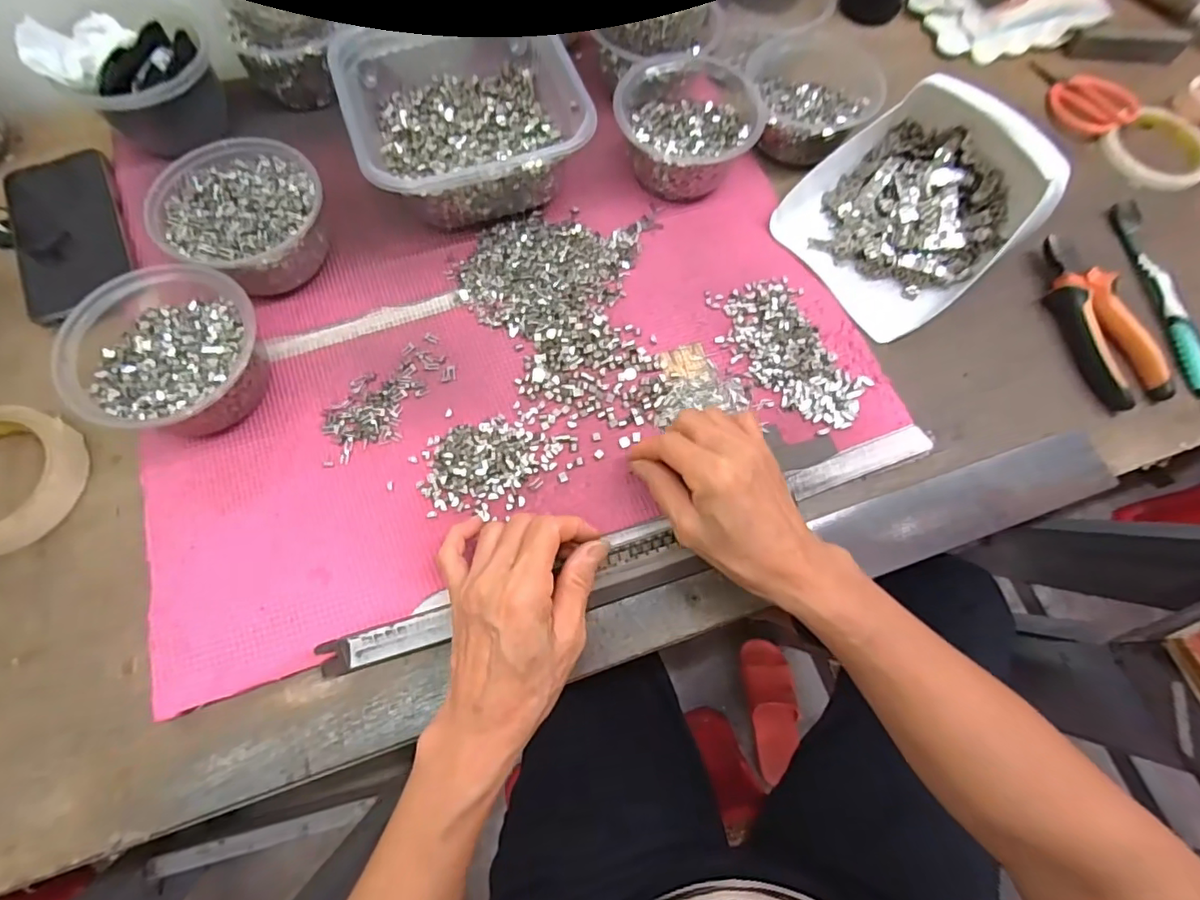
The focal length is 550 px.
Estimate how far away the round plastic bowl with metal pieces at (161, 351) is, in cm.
37.4
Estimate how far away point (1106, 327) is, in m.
0.429
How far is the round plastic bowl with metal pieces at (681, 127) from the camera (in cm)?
46.4
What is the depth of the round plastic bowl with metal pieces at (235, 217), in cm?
41.7
